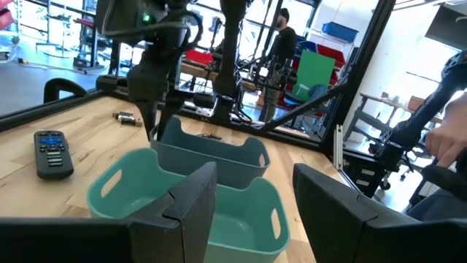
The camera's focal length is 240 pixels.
the black remote L/R of the gripper: Left.
forward distance from fingertips along the gripper's pointing direction to the black remote: 8.5 in.
